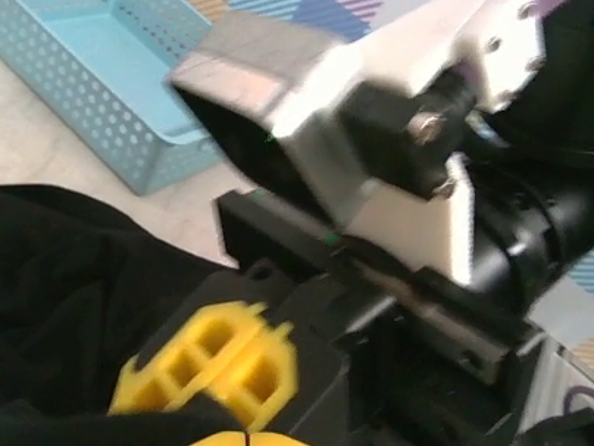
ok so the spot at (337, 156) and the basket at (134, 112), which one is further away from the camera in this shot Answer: the basket at (134, 112)
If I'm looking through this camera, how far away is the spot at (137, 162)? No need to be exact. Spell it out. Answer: fifty-three centimetres
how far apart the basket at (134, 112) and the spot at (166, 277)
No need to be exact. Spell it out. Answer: sixteen centimetres
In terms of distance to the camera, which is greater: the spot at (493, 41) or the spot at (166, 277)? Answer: the spot at (166, 277)
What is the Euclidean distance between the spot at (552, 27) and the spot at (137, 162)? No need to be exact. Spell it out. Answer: forty-three centimetres
